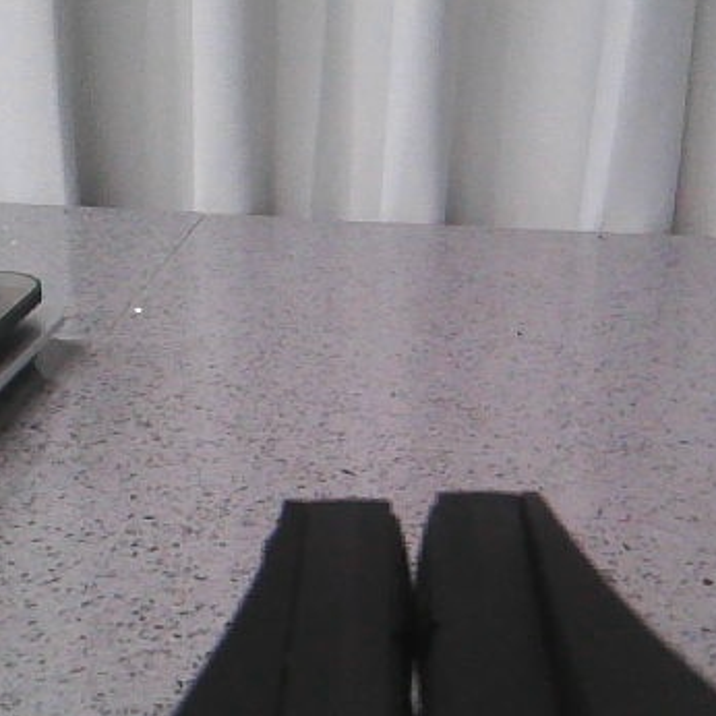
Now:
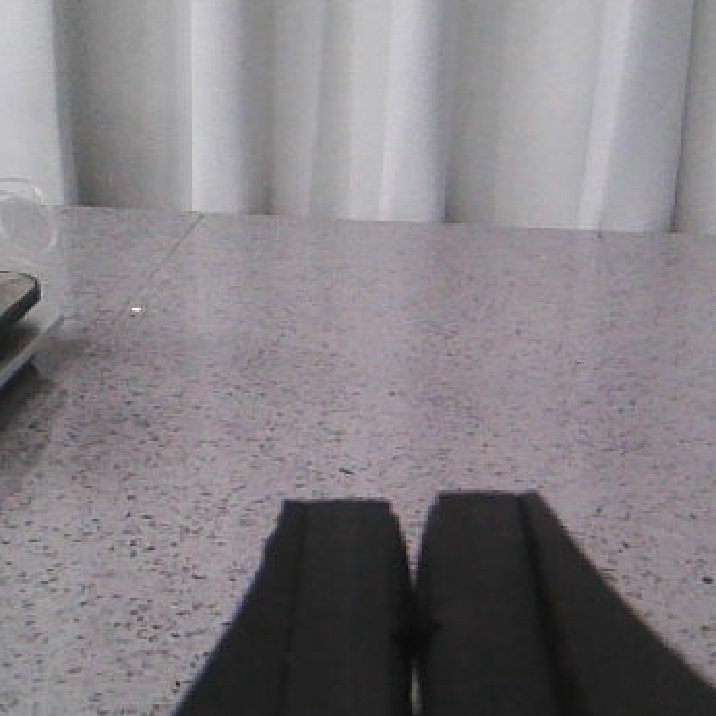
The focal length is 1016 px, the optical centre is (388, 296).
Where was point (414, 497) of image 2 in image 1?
[416, 498]
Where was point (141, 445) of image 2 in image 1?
[143, 446]
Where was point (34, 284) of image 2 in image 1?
[35, 284]
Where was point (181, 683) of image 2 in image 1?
[183, 683]
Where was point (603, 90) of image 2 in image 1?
[604, 91]
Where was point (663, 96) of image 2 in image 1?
[664, 97]
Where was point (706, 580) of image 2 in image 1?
[707, 582]
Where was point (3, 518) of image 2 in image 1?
[5, 518]
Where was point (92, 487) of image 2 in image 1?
[93, 487]
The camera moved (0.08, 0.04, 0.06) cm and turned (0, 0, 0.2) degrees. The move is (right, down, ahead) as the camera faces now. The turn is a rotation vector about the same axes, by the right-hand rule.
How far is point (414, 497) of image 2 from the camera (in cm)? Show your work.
In image 1: (416, 498)
Lens distortion: small
Corrected for the turn = (416, 498) rotated by (0, 0, -0.2) degrees = (417, 498)
Disparity in x = 417 - 414 = 3 px, too small to triangulate
Depth ≈ 35.7 cm
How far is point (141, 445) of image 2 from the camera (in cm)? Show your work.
In image 1: (143, 446)
Lens distortion: small
Corrected for the turn = (143, 446) rotated by (0, 0, -0.2) degrees = (144, 447)
Disparity in x = 144 - 141 = 3 px, too small to triangulate
Depth ≈ 38.3 cm
